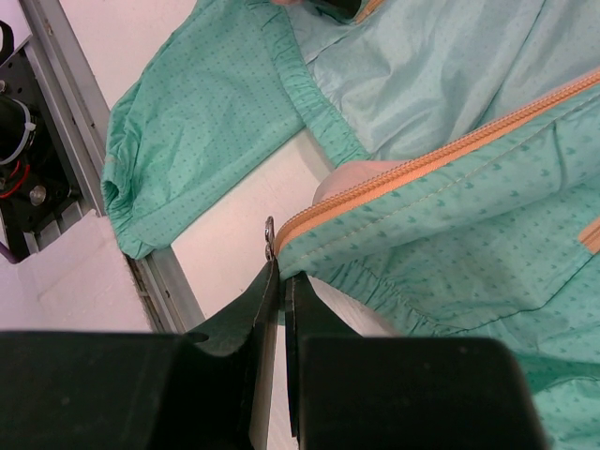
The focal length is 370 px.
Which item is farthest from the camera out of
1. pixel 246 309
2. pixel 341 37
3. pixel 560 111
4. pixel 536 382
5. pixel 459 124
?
pixel 341 37

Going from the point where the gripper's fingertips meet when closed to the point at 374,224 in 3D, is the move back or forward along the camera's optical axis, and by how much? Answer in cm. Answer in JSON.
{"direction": "back", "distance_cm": 2.6}

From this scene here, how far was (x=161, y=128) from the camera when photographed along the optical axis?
0.30m

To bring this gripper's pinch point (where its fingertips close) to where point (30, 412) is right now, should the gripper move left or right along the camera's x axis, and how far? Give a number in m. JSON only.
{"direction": "left", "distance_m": 0.017}

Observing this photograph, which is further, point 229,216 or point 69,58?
point 69,58

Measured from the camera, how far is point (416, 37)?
246 millimetres

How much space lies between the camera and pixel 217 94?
29.3 centimetres

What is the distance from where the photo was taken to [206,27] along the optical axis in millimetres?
299

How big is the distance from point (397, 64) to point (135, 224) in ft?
0.75

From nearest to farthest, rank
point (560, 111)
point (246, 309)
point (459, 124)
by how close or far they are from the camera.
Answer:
1. point (246, 309)
2. point (560, 111)
3. point (459, 124)

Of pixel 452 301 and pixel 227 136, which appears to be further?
pixel 227 136

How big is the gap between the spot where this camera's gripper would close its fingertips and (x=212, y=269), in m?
0.14

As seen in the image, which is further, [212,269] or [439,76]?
[212,269]

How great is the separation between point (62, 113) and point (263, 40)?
0.735 ft

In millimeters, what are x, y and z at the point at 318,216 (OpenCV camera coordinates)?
(6, -5, 123)

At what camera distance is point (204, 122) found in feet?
0.95

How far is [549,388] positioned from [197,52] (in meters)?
0.33

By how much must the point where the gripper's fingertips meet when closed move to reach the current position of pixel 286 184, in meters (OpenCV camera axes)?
(-0.004, -0.050, 0.116)

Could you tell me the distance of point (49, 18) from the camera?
0.40 metres

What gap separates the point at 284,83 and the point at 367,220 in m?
0.18

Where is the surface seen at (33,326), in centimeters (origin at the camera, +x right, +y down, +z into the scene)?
(-24.2, 8.7, 32.8)

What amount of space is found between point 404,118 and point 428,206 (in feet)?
0.45

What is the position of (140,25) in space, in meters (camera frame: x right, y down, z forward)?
(-0.152, -0.195, 0.345)

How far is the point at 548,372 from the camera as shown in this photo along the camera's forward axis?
19.2 cm

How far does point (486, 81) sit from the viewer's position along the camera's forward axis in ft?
0.69

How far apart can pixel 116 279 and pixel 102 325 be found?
39 millimetres

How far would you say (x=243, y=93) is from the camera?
284mm
